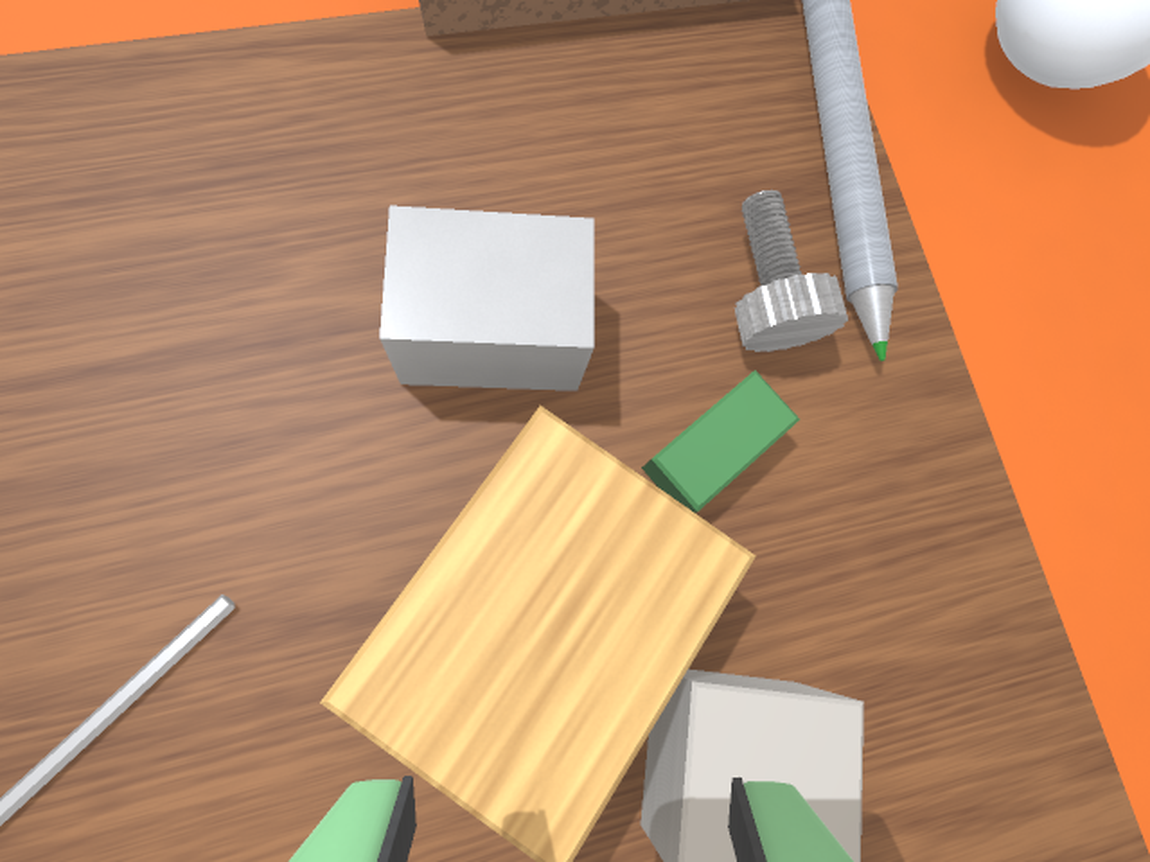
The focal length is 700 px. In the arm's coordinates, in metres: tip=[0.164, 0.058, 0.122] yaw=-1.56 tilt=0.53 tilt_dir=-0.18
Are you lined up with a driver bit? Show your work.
Driver bit: pixel (114, 708)
Spot straight below the gripper: (542, 719)
Offset right in the picture: about -0.099 m
Offset up in the picture: about -0.001 m
Picture right, in the arm's axes = (cos(yaw), sin(yaw)) = (cos(-1.56), sin(-1.56)) = (0.011, -1.000)
Picture up, in the arm's axes = (-sin(yaw), cos(yaw)) = (1.000, 0.011)
Move = offset right * picture right + offset up * picture up = -0.099 * (0.011, -1.000) + (-0.001) * (1.000, 0.011) = (-0.002, 0.099) m
Target = tip + move = (0.164, 0.058) + (-0.002, 0.099) = (0.162, 0.157) m
Distance to move = sqrt((-0.002)^2 + 0.099^2) = 0.099 m
Lined up (within 0.02 m)? 0.099 >= 0.02, so no
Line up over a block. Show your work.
Block: pixel (541, 638)
Spot straight below the gripper: (542, 719)
Offset right in the picture: about 0.000 m
Offset up in the picture: about 0.016 m
Picture right, in the arm's axes = (cos(yaw), sin(yaw)) = (cos(-1.56), sin(-1.56)) = (0.011, -1.000)
Picture up, in the arm's axes = (-sin(yaw), cos(yaw)) = (1.000, 0.011)
Move = offset right * picture right + offset up * picture up = 0.000 * (0.011, -1.000) + 0.016 * (1.000, 0.011) = (0.016, 0.000) m
Target = tip + move = (0.164, 0.058) + (0.016, 0.000) = (0.180, 0.058) m
Distance to move = sqrt(0.016^2 + 0.000^2) = 0.016 m
Lined up before the move (within 0.02 m)? 0.016 < 0.02, so yes
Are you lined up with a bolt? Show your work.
Bolt: pixel (786, 300)
Spot straight below the gripper: (542, 719)
Offset right in the picture: about 0.064 m
Offset up in the picture: about 0.100 m
Picture right, in the arm's axes = (cos(yaw), sin(yaw)) = (cos(-1.56), sin(-1.56)) = (0.011, -1.000)
Picture up, in the arm's axes = (-sin(yaw), cos(yaw)) = (1.000, 0.011)
Move = offset right * picture right + offset up * picture up = 0.064 * (0.011, -1.000) + 0.100 * (1.000, 0.011) = (0.101, -0.063) m
Target = tip + move = (0.164, 0.058) + (0.101, -0.063) = (0.265, -0.005) m
Distance to move = sqrt(0.101^2 + (-0.063)^2) = 0.119 m
Lined up (within 0.02 m)? 0.119 >= 0.02, so no
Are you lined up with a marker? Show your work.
Marker: pixel (852, 167)
Spot straight below the gripper: (542, 719)
Offset right in the picture: about 0.095 m
Offset up in the picture: about 0.151 m
Picture right, in the arm's axes = (cos(yaw), sin(yaw)) = (cos(-1.56), sin(-1.56)) = (0.011, -1.000)
Picture up, in the arm's axes = (-sin(yaw), cos(yaw)) = (1.000, 0.011)
Move = offset right * picture right + offset up * picture up = 0.095 * (0.011, -1.000) + 0.151 * (1.000, 0.011) = (0.152, -0.093) m
Target = tip + move = (0.164, 0.058) + (0.152, -0.093) = (0.316, -0.035) m
Distance to move = sqrt(0.152^2 + (-0.093)^2) = 0.178 m
Lined up (within 0.02 m)? 0.178 >= 0.02, so no
